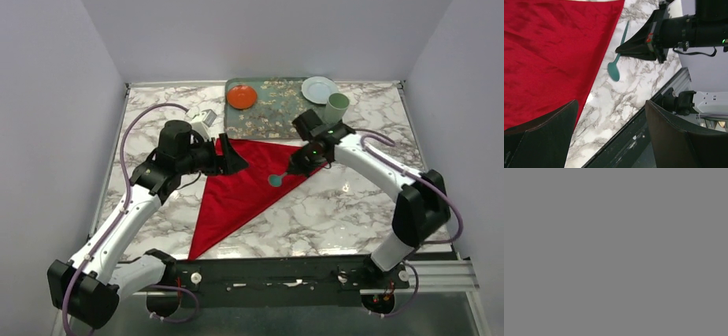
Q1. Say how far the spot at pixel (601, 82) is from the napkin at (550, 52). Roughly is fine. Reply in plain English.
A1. roughly 6 inches

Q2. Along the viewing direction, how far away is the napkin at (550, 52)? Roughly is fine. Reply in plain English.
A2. The depth is 13 inches.

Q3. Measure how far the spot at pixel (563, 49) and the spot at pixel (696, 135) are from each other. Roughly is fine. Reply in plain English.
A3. Around 14 inches, point to point.

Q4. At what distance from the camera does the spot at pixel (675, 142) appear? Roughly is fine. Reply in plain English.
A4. 3 inches, roughly.

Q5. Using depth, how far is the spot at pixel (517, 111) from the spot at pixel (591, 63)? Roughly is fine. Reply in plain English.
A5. 8 inches or so.

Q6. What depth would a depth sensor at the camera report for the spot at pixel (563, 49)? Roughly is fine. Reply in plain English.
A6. The depth is 13 inches.

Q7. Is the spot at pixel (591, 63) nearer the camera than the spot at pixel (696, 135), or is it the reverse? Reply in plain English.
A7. It's the spot at pixel (696, 135).

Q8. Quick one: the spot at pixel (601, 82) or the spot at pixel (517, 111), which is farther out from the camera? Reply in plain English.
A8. The spot at pixel (601, 82) is deeper.

